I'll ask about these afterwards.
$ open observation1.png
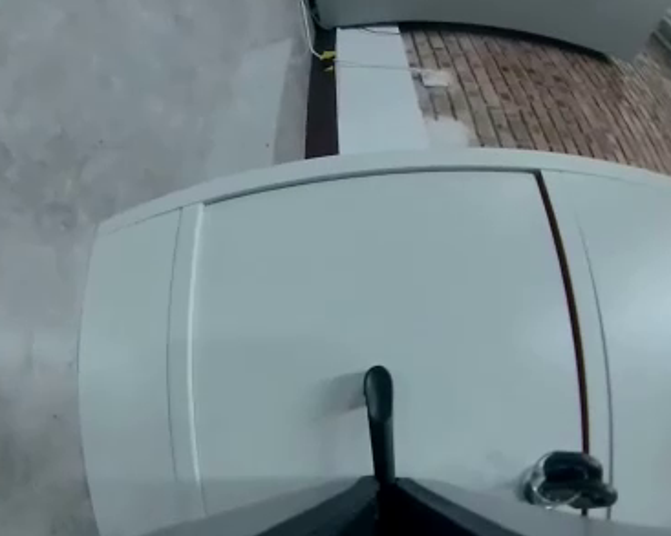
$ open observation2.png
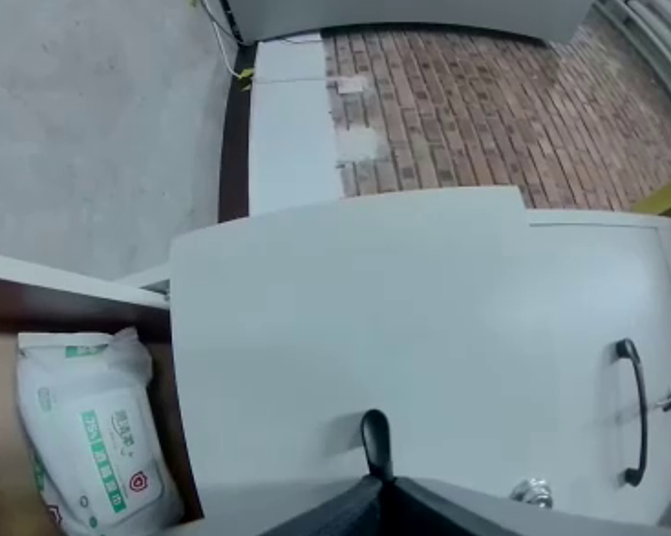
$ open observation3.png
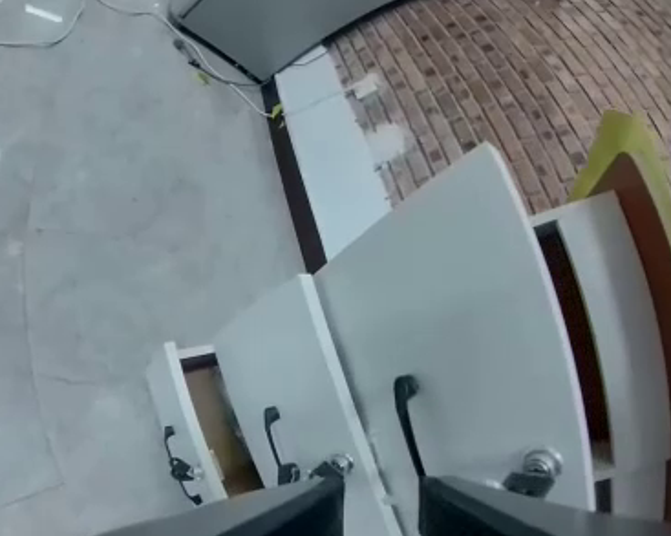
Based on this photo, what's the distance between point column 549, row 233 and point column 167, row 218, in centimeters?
72.9
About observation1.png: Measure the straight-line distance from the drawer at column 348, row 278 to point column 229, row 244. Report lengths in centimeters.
6.2
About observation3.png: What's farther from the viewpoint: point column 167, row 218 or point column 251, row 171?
point column 251, row 171
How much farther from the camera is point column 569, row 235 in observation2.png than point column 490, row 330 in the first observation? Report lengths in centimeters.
6.4
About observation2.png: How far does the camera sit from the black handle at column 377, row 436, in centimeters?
9.2
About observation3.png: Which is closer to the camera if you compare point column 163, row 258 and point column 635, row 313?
point column 635, row 313
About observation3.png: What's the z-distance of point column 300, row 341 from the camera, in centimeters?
20.5
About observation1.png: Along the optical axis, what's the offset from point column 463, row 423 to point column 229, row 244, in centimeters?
4.8
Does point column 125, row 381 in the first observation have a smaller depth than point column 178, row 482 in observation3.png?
yes
